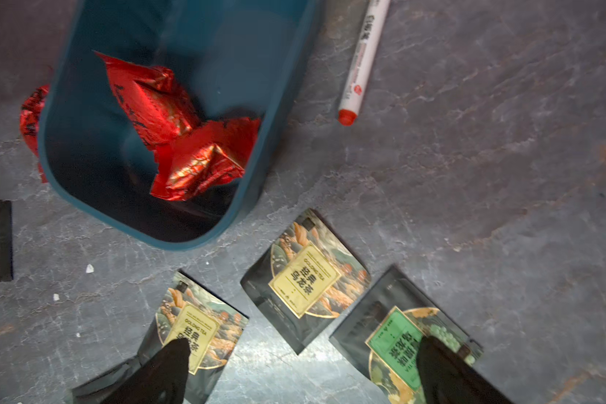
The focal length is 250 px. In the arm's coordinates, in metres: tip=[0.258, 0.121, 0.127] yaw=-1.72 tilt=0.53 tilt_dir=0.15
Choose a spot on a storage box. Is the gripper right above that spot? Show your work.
Storage box: pixel (219, 56)
Where the gripper would land: (324, 283)
Gap right in the image ≈ -0.096 m
Gap up in the image ≈ 0.190 m
Image right, in the arm's axes = (cos(yaw), sin(yaw)) = (cos(-1.72), sin(-1.72)) = (-0.149, -0.989)
Image up, in the arm's axes = (-sin(yaw), cos(yaw)) = (0.989, -0.149)
Move = gap right × image right + gap up × image up = -0.096 × (-0.149, -0.989) + 0.190 × (0.989, -0.149) = (0.202, 0.067) m
Goal = tip + move = (0.258, 0.121) + (0.202, 0.067) = (0.460, 0.188) m
Length of the move = √(0.202² + 0.067²) = 0.213 m
Lined up (within 0.02 m)? 0.213 ≥ 0.02, so no
